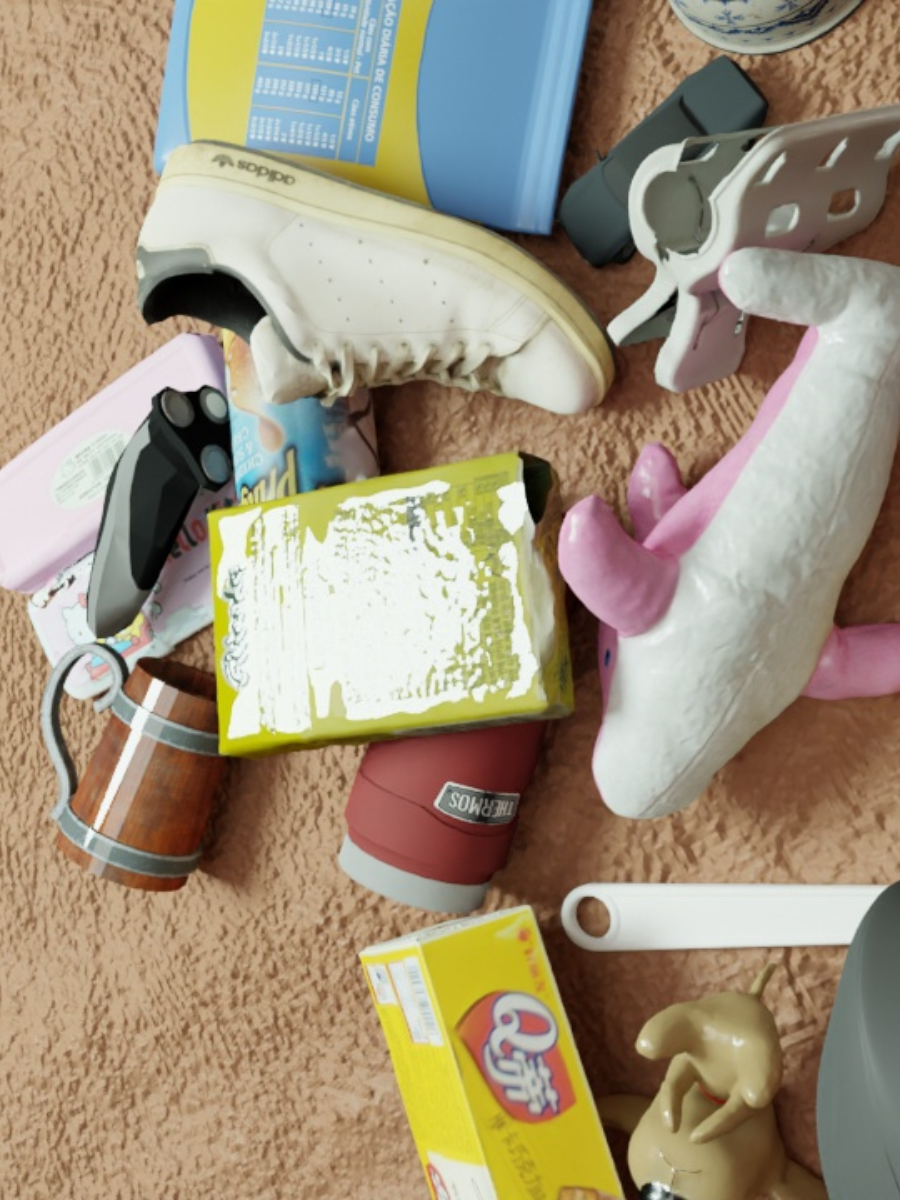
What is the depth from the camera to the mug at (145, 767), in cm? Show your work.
Edge pixels: (145, 658), (145, 889)
Physical size parallel to the image plane ≈ 13.0 cm
Size in the image = 889 − 658 = 231 px
Focal length ≈ 1530 px
Distance = focal length × physical size / size in the image = 1530 × 13.0 / 231 = 86.1 cm
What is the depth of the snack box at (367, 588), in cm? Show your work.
Edge pixels: (213, 627), (561, 583)
Physical size parallel to the image plane ≈ 16.2 cm
Size in the image = √((561 − 213)² + (627 − 583)²) = 351 px
Distance = focal length × physical size / size in the image = 1530 × 16.2 / 351 = 70.6 cm
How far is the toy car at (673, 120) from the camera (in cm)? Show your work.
Edge pixels: (576, 247), (747, 76)
Physical size parallel to the image plane ≈ 11.6 cm
Size in the image = √((747 − 576)² + (247 − 76)²) = 242 px
Distance = focal length × physical size / size in the image = 1530 × 11.6 / 242 = 73.3 cm
